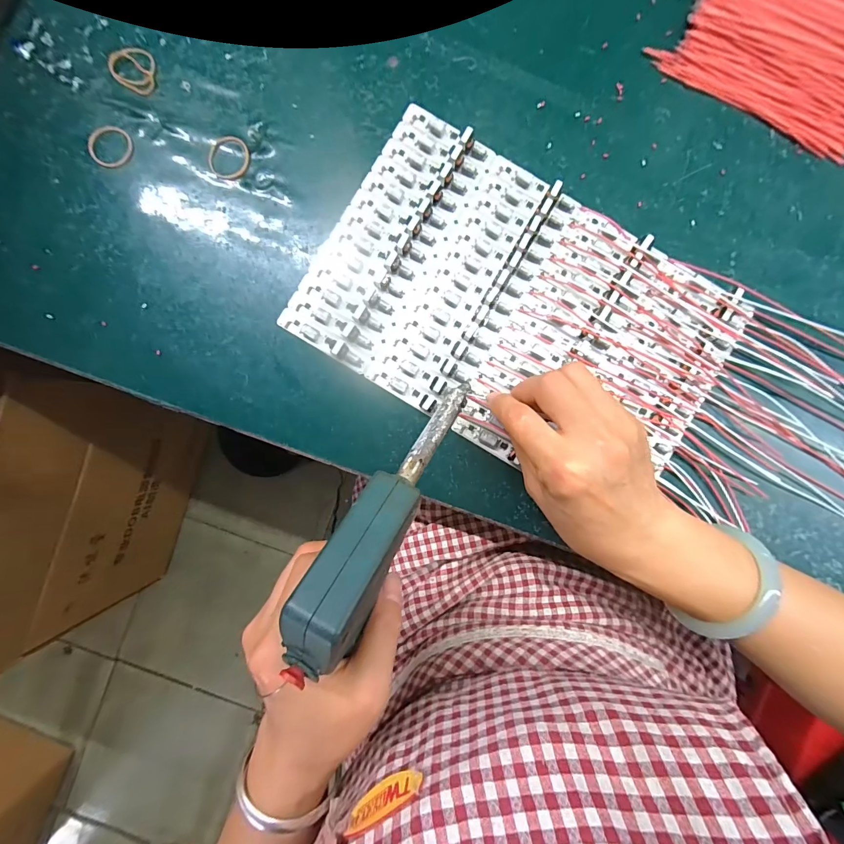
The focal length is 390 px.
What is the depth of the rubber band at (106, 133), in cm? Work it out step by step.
Opposite edges: (86, 148), (134, 148)
True size ≈ 3.5 cm
Size in pixels = 134 - 86 = 48 px
Distance = focal length * true size / size in pixels = 390 * 3.5 / 48 = 28.4 cm
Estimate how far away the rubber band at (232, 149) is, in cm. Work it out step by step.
Opposite edges: (229, 135), (229, 181)
True size ≈ 3.4 cm
Size in pixels = 181 - 135 = 46 px
Distance = focal length * true size / size in pixels = 390 * 3.4 / 46 = 28.8 cm
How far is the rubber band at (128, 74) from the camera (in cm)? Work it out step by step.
Opposite edges: (107, 67), (156, 67)
True size ≈ 3.7 cm
Size in pixels = 156 - 107 = 49 px
Distance = focal length * true size / size in pixels = 390 * 3.7 / 49 = 29.4 cm
